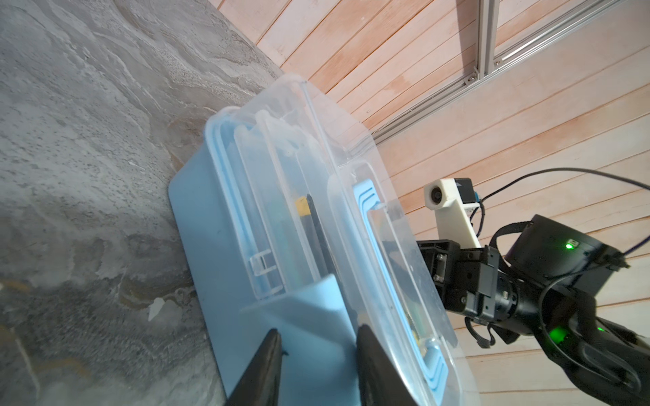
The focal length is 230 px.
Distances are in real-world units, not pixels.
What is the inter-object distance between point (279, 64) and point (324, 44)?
0.329 ft

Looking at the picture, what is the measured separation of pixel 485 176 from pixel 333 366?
0.72 meters

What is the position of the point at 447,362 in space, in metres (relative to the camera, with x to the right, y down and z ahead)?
(0.087, 0.096, 0.152)

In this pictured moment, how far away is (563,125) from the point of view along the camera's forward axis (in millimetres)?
556

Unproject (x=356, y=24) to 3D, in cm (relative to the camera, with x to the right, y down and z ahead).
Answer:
(7.6, -34.4, 45.1)

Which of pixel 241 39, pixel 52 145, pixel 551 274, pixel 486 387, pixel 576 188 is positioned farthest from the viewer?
pixel 486 387

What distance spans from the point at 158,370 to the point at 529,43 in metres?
0.91

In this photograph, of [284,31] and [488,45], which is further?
[488,45]

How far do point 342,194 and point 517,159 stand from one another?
70.9 centimetres

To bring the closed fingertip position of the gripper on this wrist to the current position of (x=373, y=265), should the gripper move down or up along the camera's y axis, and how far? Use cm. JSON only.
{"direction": "up", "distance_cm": 2.4}

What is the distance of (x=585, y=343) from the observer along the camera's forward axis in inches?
8.46

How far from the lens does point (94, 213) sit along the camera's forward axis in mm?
134

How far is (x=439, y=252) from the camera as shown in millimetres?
243

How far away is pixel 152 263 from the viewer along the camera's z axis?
0.486 ft

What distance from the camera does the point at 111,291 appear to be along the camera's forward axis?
0.13 m

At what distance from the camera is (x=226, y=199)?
0.425 ft

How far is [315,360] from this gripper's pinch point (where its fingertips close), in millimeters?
11

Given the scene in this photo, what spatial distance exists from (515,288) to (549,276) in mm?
30

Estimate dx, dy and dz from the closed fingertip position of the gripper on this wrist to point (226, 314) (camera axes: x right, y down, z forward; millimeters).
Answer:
(-56, 10, 49)

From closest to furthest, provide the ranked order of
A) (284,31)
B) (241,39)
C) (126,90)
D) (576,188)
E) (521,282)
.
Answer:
(126,90) → (521,282) → (241,39) → (284,31) → (576,188)

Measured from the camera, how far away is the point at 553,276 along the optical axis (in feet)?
0.75

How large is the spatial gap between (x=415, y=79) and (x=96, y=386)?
0.77 meters

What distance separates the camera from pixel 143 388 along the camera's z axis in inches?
4.83

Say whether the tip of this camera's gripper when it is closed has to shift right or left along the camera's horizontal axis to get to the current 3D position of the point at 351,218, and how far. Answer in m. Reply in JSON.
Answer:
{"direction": "right", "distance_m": 0.018}

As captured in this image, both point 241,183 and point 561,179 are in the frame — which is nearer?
point 241,183

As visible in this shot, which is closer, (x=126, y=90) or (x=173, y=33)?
(x=126, y=90)

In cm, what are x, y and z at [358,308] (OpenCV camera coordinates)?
(1.9, 4.5, 11.0)
